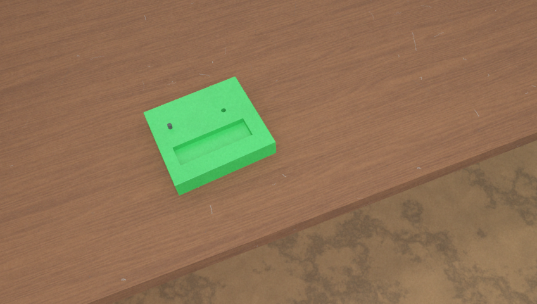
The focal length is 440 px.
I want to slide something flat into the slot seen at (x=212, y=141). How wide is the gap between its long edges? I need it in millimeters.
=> 29
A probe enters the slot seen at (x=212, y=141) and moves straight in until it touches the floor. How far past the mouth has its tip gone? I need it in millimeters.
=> 8
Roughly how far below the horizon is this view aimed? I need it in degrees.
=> 57
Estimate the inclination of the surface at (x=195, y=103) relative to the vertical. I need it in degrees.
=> 90
